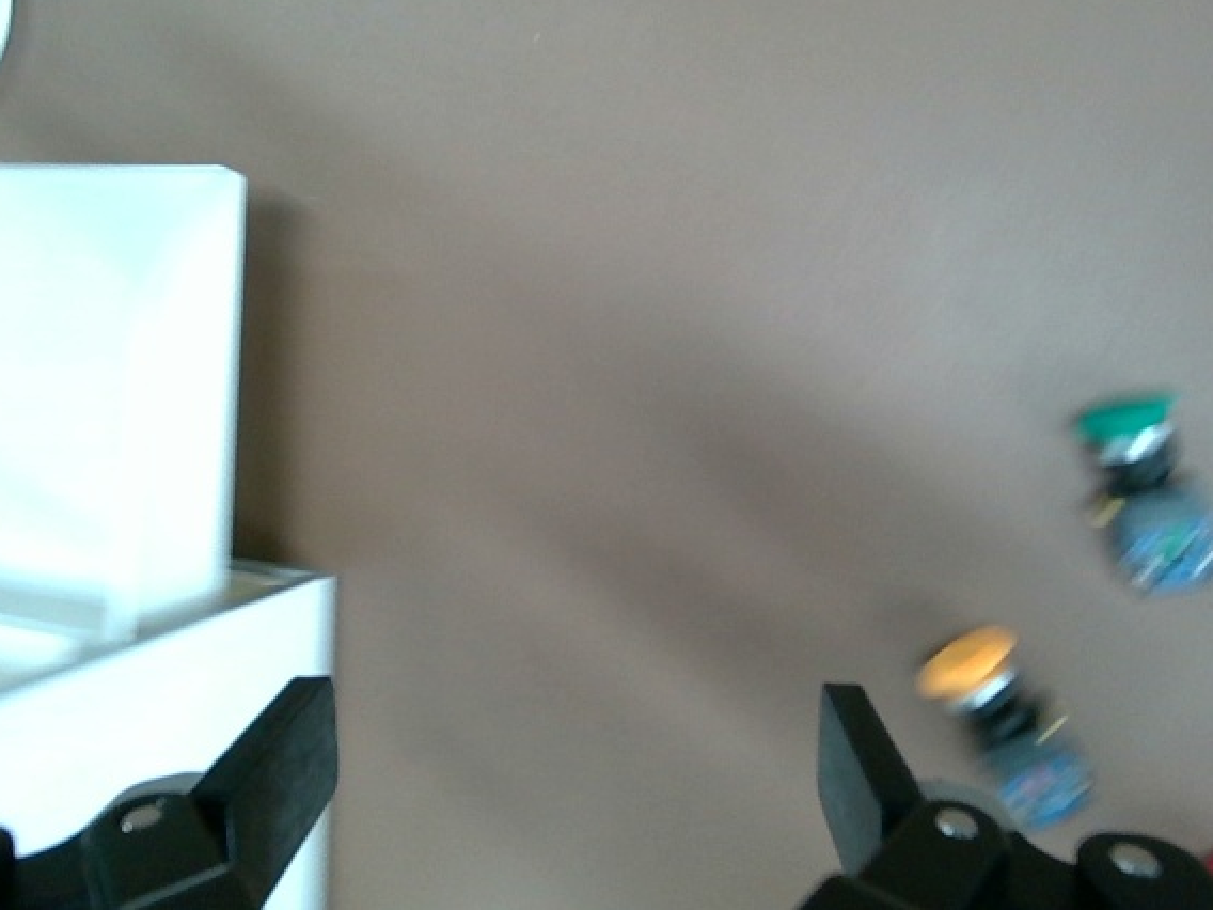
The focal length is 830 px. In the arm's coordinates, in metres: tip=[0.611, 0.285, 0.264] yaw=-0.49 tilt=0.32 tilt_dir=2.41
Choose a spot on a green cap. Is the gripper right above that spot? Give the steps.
Green cap: pixel (1107, 421)
Spot straight below the gripper: (775, 498)
Gap right in the image ≈ 0.147 m
Gap up in the image ≈ 0.040 m
Image right, in the arm's axes = (cos(yaw), sin(yaw)) = (cos(-0.49), sin(-0.49)) = (0.882, -0.471)
Image up, in the arm's axes = (-sin(yaw), cos(yaw)) = (0.471, 0.882)
Move = gap right × image right + gap up × image up = 0.147 × (0.882, -0.471) + 0.040 × (0.471, 0.882) = (0.148, -0.034) m
New position = tip + move = (0.611, 0.285) + (0.148, -0.034) = (0.759, 0.251) m
Distance to move = √(0.148² + (-0.034)²) = 0.152 m
Lined up (within 0.02 m)? 0.152 ≥ 0.02, so no
